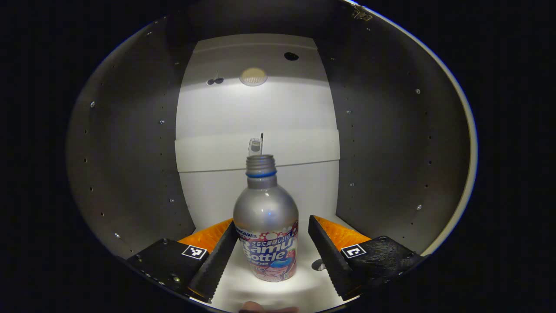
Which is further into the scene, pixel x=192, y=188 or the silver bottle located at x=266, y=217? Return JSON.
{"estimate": "pixel x=192, y=188"}
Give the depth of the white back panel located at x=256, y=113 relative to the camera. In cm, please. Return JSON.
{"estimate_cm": 23.1}
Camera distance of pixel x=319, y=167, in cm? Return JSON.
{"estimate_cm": 25.3}
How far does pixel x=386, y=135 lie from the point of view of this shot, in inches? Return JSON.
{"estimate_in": 5.7}
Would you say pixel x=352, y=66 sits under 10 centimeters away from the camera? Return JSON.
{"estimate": false}
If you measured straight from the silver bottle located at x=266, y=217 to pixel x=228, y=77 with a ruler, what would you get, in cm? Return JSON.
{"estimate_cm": 28.1}
